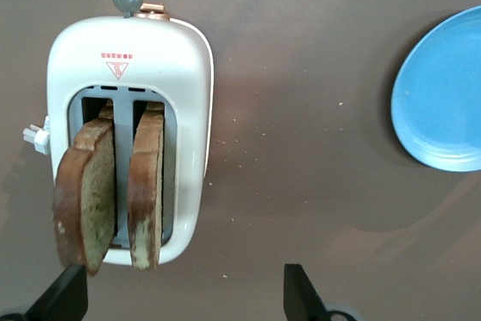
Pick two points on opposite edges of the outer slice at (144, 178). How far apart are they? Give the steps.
Physical span ≈ 12.1 cm
Edges: (143, 268), (146, 110)
Apparent span = √((146 - 143)² + (268 - 110)²) = 158 px
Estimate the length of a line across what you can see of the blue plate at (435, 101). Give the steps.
Physical span ≈ 17.4 cm
Edges: (436, 27), (436, 167)
Apparent span = 167 - 27 = 140 px
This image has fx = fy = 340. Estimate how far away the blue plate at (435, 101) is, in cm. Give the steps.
Depth = focal length · physical span / apparent span = 340 · 17.4 / 140 = 42.3 cm
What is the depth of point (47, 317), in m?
0.12
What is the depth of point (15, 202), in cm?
48.3
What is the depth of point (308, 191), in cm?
46.5
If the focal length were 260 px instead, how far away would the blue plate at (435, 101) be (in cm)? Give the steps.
Depth = focal length · physical span / apparent span = 260 · 17.4 / 140 = 32.3 cm
